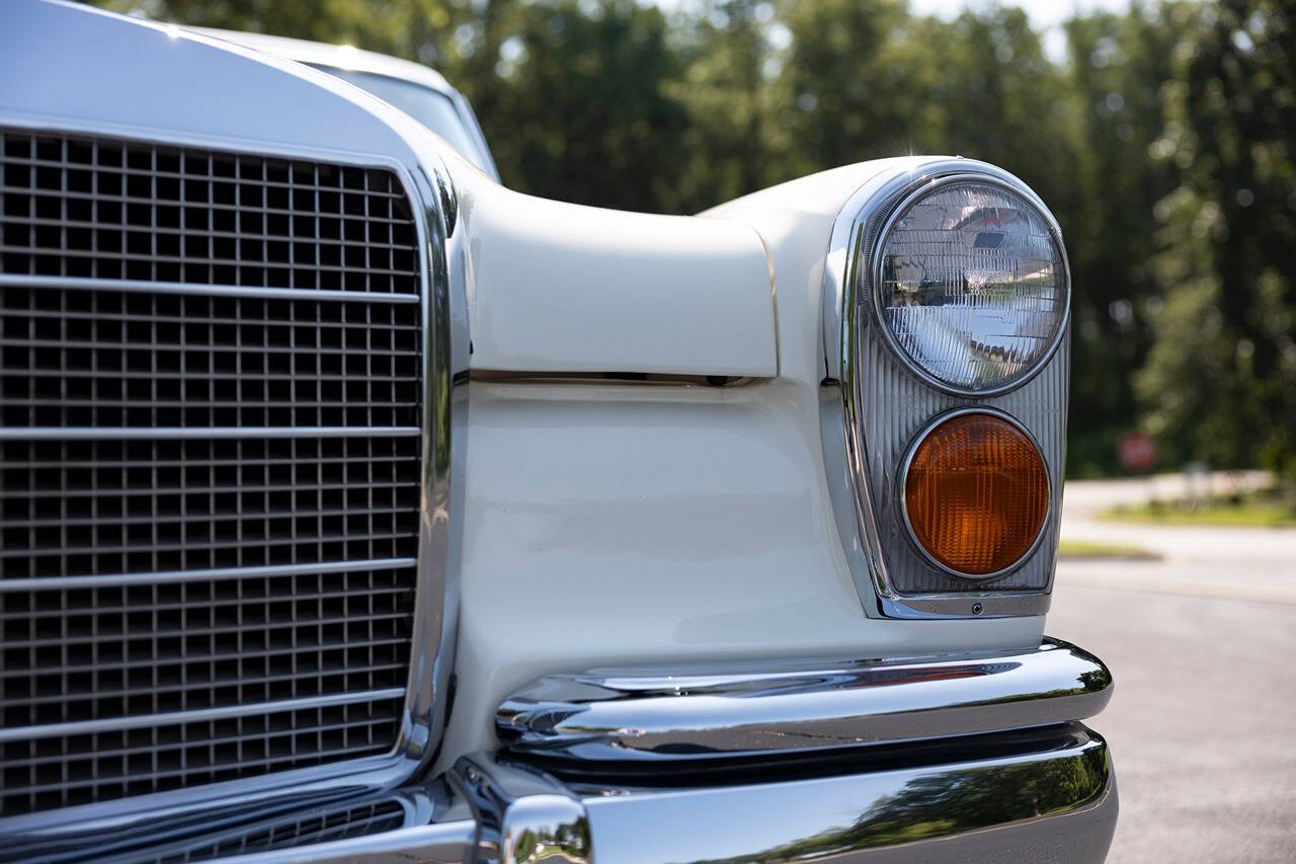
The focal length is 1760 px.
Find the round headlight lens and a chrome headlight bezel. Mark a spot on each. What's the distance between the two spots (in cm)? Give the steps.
Round headlight lens: pixel (972, 286), depth ≈ 145.6 cm
Chrome headlight bezel: pixel (908, 403), depth ≈ 146.1 cm
Difference across the image ≈ 11.0 cm
Depth difference = 146.1 - 145.6 = 0.5 cm
Distance = √(difference across the image² + depth difference²) = √(11.0² + 0.5²) = 11.0 cm
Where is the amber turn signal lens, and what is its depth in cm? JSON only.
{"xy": [976, 493], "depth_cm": 146.1}
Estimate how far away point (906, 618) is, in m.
1.45
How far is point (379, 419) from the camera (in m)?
1.34
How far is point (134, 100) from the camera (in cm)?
126.2
